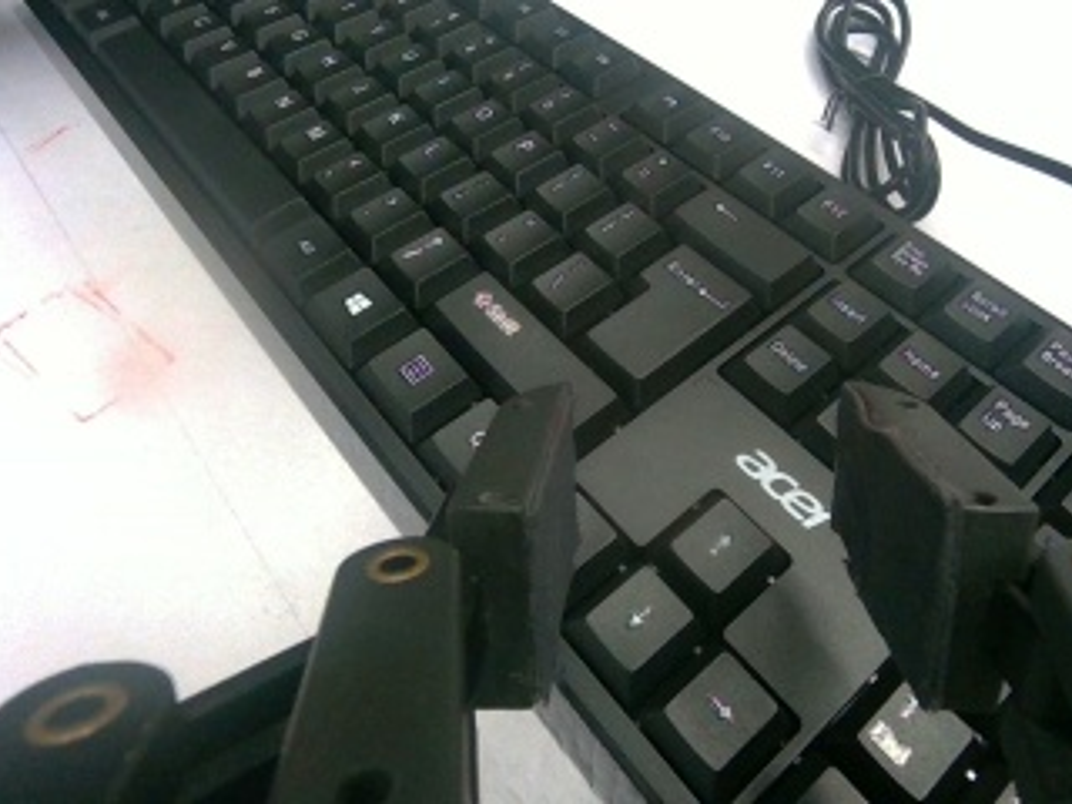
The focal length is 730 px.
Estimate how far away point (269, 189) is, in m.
0.180
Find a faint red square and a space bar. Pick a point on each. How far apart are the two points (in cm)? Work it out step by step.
Faint red square: at (68, 343), depth ≈ 17.5 cm
Space bar: at (232, 169), depth ≈ 18.5 cm
Offset in the image plane ≈ 5.7 cm
Depth offset = 18.5 - 17.5 = 1.0 cm
Distance = √(offset in the image plane² + depth offset²) = √(5.7² + 1.0²) = 5.8 cm
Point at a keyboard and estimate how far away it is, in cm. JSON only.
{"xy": [497, 219], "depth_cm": 17.3}
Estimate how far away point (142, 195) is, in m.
0.206
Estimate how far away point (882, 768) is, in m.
0.106
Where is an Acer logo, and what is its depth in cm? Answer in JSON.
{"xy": [798, 500], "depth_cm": 13.4}
